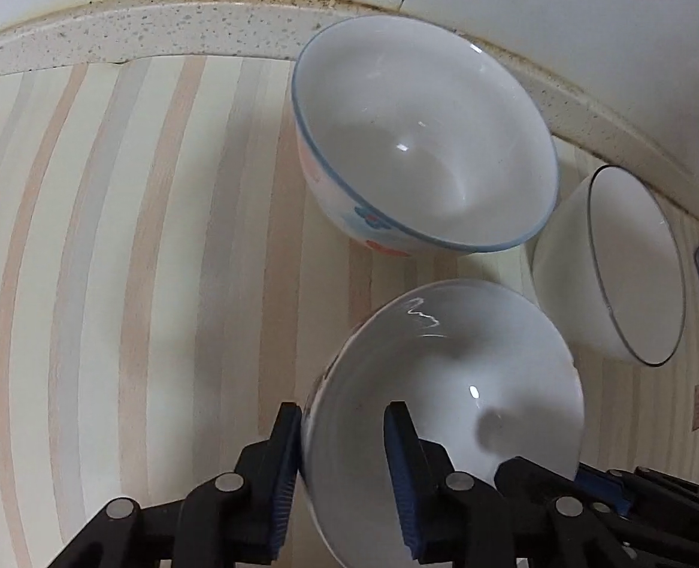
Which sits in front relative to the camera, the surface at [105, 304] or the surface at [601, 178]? surface at [105, 304]
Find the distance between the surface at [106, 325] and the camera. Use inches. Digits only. 5.7
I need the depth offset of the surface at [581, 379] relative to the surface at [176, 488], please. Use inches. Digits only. 2.8
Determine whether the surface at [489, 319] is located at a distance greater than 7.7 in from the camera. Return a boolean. False
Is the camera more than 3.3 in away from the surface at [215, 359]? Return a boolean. True
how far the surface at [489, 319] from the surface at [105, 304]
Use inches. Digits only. 6.8
